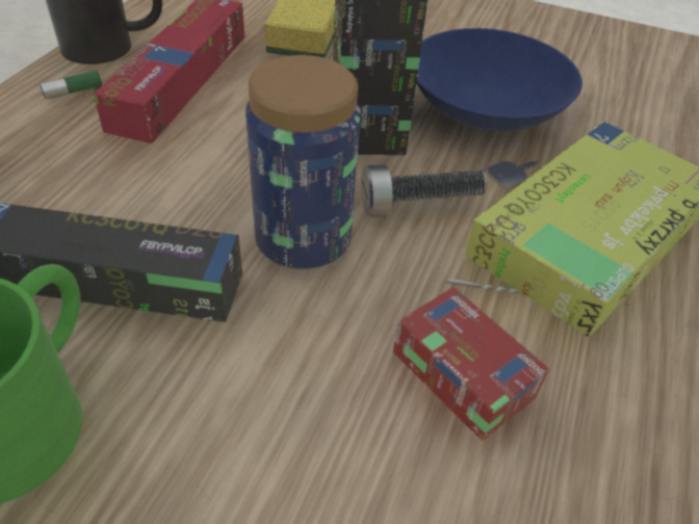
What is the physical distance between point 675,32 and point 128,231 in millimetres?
638

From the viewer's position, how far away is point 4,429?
29.5 cm

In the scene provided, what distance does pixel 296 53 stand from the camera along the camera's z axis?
25.42 inches

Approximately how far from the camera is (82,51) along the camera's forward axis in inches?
24.03

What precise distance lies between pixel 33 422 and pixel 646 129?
21.32 inches

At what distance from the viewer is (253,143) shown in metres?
0.386

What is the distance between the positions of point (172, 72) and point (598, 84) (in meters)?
0.405

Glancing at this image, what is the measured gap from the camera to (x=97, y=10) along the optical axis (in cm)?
58.8

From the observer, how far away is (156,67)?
55.2cm

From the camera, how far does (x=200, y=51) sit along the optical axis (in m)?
0.581

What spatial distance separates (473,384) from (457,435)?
3.5 cm

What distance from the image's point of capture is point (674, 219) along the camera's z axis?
0.451 metres

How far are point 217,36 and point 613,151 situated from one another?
0.364 metres

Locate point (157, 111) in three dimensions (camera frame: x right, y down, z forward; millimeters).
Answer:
(-157, -123, 534)

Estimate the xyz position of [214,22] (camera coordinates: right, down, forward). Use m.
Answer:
(-0.127, -0.225, 0.612)

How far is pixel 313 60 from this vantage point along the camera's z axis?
0.394m

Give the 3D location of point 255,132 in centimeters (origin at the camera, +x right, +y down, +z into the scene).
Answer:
(-5.5, -7.5, 37.8)
